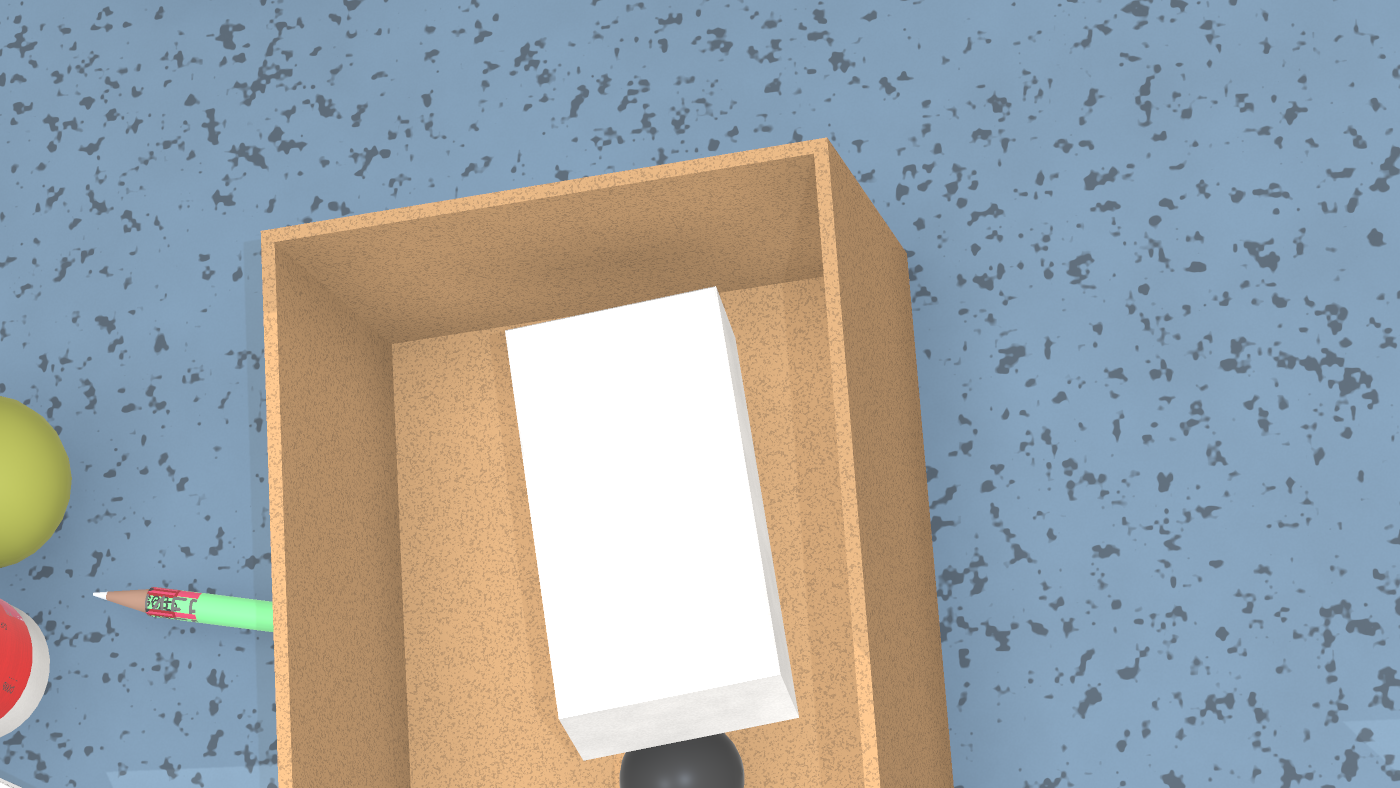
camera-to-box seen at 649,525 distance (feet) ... 4.2
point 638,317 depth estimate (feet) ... 4.4
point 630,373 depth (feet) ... 4.3
